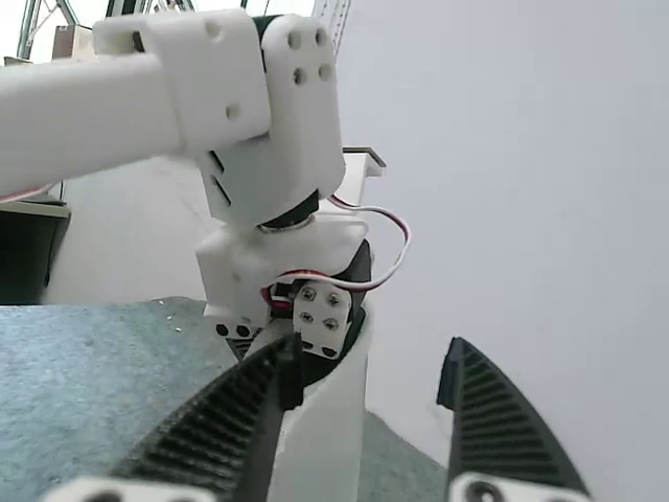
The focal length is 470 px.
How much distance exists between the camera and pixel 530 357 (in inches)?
19.73

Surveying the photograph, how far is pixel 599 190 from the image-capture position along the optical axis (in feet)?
1.539

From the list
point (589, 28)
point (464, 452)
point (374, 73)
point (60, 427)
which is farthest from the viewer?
point (374, 73)

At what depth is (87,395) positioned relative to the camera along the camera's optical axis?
432mm

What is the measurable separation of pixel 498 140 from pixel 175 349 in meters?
0.450

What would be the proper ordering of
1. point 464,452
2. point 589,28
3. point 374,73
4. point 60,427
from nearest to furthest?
point 464,452 → point 60,427 → point 589,28 → point 374,73

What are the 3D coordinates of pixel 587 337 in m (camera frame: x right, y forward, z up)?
(0.242, 0.470, -0.085)

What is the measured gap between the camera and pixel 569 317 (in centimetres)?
48.1

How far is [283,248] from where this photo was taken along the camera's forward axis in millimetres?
216

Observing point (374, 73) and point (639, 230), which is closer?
point (639, 230)

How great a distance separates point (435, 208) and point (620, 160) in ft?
0.652

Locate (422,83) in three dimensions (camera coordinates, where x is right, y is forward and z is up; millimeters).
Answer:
(99, 594, 212)

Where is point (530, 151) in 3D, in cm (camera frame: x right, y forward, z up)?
(20.1, 50.9, 10.8)

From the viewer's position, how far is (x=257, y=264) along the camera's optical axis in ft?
0.705

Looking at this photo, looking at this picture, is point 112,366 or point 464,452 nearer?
point 464,452

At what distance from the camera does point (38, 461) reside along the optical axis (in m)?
0.336

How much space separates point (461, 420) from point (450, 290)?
0.476 metres

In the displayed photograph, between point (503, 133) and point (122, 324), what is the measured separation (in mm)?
509

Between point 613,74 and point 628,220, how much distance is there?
0.148 meters

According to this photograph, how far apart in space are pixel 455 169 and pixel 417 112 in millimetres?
94

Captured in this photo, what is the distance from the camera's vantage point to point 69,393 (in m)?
0.426

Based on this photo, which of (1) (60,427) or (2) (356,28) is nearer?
(1) (60,427)

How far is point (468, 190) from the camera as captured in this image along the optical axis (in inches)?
21.74
